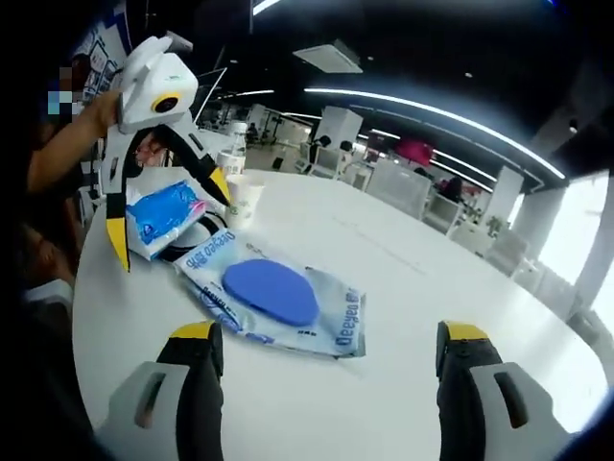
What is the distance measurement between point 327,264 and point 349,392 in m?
0.215

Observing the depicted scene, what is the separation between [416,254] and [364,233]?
16.2 centimetres

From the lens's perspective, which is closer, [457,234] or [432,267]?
[432,267]

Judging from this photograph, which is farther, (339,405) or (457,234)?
(457,234)

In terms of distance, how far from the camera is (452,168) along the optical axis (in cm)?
405.9

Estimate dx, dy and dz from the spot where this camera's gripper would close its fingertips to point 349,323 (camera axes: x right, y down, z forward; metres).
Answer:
(0.012, 0.038, 0.070)

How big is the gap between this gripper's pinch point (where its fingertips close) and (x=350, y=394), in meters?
0.093

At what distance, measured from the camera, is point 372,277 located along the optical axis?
1.136 ft

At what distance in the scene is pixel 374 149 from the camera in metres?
3.697

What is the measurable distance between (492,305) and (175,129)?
0.713m

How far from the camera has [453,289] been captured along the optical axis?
398 mm

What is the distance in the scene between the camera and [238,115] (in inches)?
169.37

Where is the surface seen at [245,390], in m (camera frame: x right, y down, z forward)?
(-0.066, 0.126, 0.117)

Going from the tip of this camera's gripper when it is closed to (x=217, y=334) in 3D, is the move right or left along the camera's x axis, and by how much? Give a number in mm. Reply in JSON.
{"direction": "left", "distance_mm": 71}

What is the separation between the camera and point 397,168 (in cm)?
148.8

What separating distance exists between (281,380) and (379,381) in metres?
0.097

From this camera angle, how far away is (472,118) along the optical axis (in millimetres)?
2568

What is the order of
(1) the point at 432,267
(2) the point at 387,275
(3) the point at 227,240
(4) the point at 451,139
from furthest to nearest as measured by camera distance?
(4) the point at 451,139, (1) the point at 432,267, (2) the point at 387,275, (3) the point at 227,240

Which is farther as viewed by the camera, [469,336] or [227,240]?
[227,240]

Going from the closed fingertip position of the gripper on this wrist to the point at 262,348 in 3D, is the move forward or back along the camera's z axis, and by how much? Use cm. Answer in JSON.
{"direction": "forward", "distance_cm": 3.5}

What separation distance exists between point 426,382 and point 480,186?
5298 mm

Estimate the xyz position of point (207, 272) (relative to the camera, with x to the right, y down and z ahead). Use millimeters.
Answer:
(-131, 42, 194)

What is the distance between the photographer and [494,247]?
198.0 centimetres

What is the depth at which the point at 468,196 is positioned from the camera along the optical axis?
3.952 metres

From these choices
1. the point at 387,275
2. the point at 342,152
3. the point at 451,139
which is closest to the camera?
the point at 387,275

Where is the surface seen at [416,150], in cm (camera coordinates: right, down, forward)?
(153.6, -142.4, 304.0)

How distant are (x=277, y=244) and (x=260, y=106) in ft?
17.735
